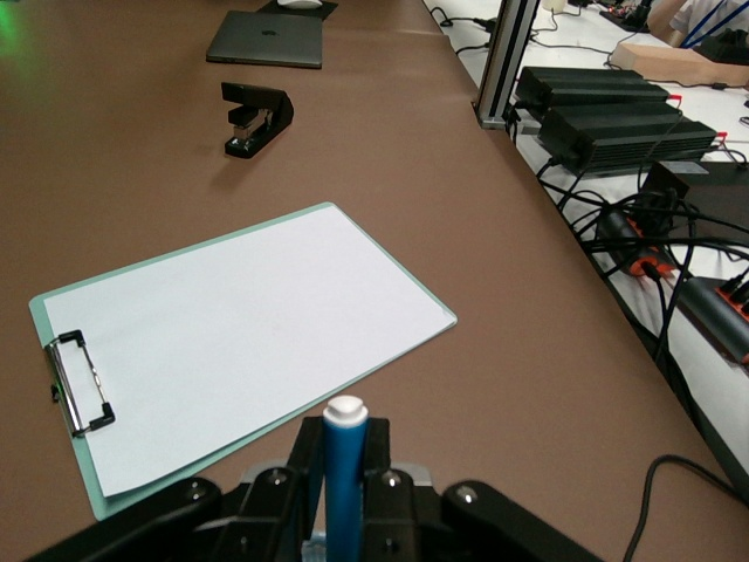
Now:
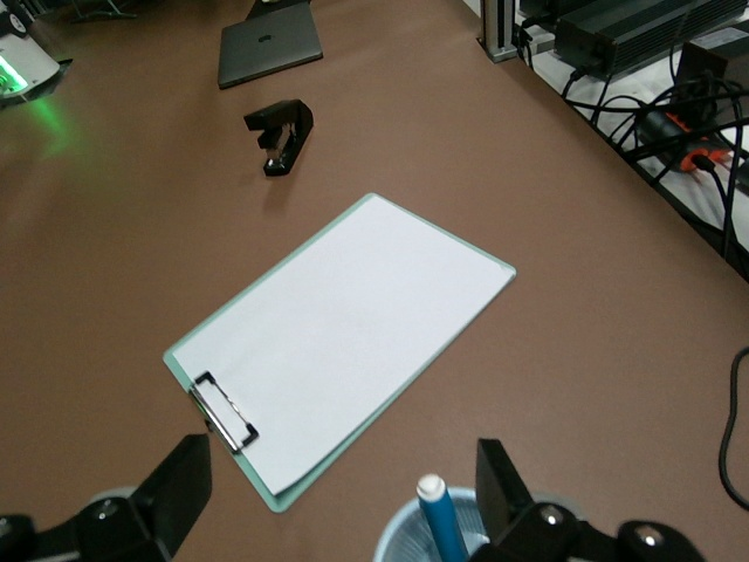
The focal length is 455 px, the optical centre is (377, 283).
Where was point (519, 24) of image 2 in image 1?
[512, 103]
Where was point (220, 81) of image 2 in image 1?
[209, 53]
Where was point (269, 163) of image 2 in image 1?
[233, 141]
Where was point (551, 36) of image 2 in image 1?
[538, 124]
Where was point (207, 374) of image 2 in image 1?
[78, 334]
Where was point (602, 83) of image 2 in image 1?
[573, 177]
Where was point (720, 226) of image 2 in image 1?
[656, 333]
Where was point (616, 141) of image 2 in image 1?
[576, 229]
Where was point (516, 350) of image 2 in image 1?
[438, 400]
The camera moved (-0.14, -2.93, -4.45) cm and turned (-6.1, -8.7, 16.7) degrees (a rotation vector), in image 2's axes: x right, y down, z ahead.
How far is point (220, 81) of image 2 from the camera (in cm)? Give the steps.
In image 1: (209, 53)
Lens distortion: small
Without the rotation = (209, 53) rotated by (6.1, 8.7, -16.7) degrees = (211, 54)
Disparity in y = 54 − 81 = -27 px
Pixels from centre = 54 − 283 = -229 px
Depth = (focal length × move down − pixels from centre × move ahead) / disparity = (455 × (-2.93) − (-229) × (-4.45)) / (-27) = (-1333.15 − 1019.05) / (-27) = -2352.2 / (-27) = 87.1 cm
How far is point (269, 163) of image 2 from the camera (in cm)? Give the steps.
In image 1: (233, 141)
Lens distortion: small
Without the rotation = (233, 141) rotated by (6.1, 8.7, -16.7) degrees = (261, 132)
Disparity in y = 132 − 163 = -31 px
Pixels from centre = 132 − 283 = -151 px
Depth = (focal length × move down − pixels from centre × move ahead) / disparity = (455 × (-2.93) − (-151) × (-4.45)) / (-31) = (-1333.15 − 671.95) / (-31) = -2005.1 / (-31) = 64.7 cm
